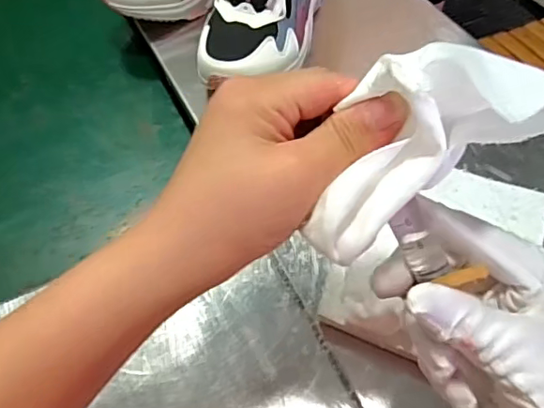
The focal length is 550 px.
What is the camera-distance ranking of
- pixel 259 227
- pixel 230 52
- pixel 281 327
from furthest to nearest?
1. pixel 230 52
2. pixel 281 327
3. pixel 259 227

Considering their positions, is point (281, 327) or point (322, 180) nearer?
point (322, 180)

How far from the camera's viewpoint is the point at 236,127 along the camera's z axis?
0.227 metres

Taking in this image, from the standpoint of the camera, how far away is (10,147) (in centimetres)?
52.2

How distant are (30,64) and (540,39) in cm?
82.9

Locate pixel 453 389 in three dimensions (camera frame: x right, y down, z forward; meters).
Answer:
(0.081, 0.083, 0.264)

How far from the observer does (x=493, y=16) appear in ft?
5.766

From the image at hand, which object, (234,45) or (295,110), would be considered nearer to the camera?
(295,110)

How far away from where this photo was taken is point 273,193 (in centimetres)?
22.0

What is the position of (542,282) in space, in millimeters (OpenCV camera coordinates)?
(115, 33, 247)

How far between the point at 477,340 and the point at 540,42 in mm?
878

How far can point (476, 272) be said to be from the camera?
0.247 m

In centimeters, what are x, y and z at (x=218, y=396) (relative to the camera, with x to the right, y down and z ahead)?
(-3.6, 12.3, 36.6)

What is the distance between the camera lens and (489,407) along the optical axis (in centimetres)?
26.3

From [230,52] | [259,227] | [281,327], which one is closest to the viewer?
[259,227]

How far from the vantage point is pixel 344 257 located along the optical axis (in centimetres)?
23.4

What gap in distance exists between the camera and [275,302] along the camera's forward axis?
39.2cm

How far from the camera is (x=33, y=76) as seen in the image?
579 mm

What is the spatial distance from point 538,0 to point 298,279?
1.586 meters

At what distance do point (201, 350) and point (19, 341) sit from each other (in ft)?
0.547

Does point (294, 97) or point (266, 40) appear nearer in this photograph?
point (294, 97)

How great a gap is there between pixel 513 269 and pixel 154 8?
1.448ft

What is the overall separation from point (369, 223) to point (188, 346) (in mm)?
196
